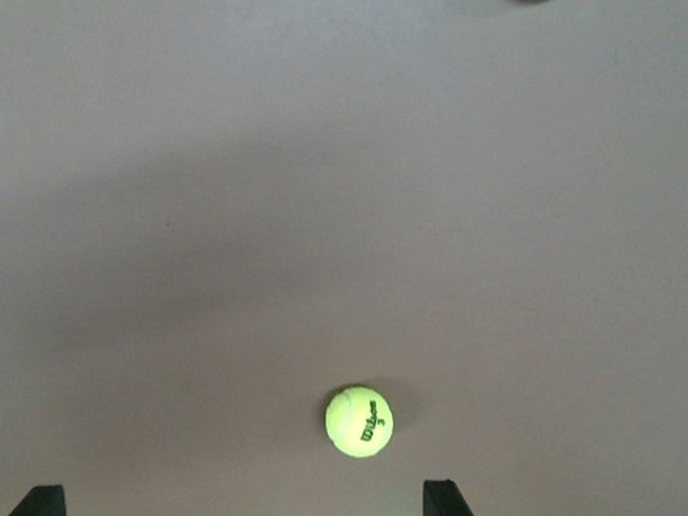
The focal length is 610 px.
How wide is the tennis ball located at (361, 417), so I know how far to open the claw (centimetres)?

6.5 centimetres

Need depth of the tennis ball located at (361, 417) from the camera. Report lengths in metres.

0.593 metres

